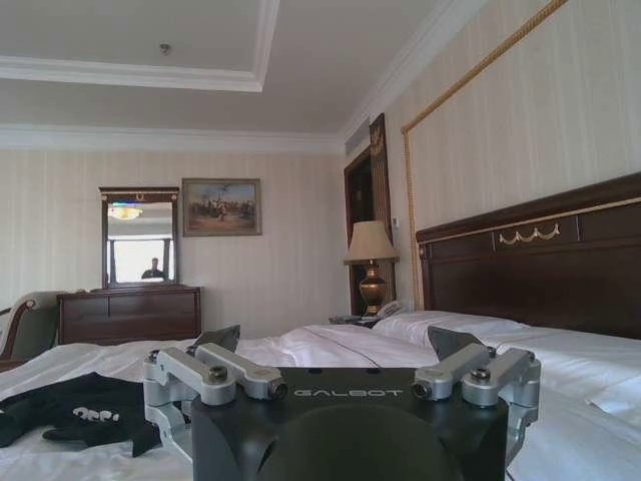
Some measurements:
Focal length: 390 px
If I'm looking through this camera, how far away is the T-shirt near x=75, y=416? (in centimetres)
83.2 cm
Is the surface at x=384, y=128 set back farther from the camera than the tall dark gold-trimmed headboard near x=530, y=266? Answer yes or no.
yes
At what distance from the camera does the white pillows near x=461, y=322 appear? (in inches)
68.4 in
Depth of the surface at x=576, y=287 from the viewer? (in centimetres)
143.0 cm
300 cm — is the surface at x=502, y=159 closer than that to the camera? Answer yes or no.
yes
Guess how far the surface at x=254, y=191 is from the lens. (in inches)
160.3 in
